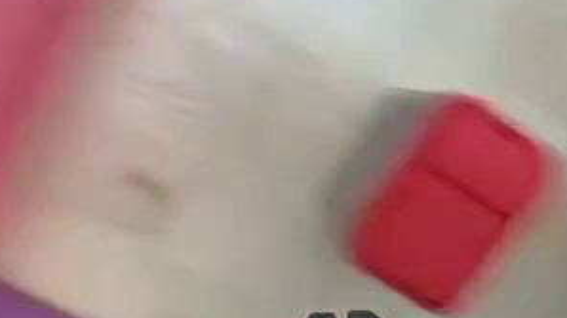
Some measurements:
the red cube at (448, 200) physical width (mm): 42
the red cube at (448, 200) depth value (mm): 192
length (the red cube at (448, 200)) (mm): 62
